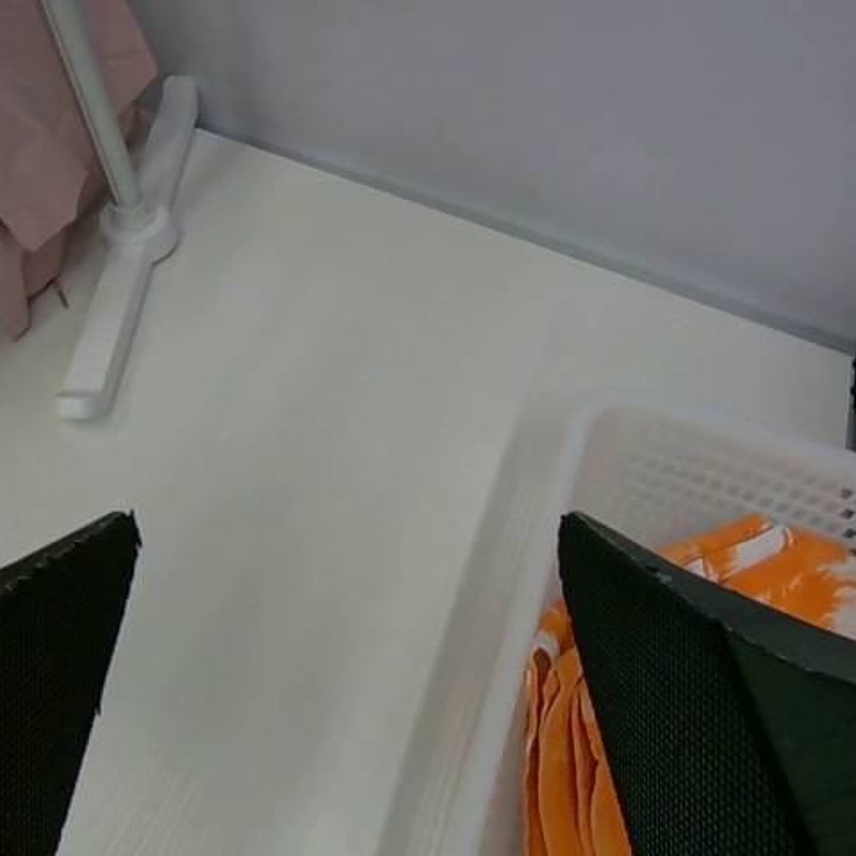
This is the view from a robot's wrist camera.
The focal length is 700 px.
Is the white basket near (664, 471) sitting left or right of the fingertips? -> right
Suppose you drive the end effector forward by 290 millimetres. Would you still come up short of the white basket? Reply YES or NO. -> NO
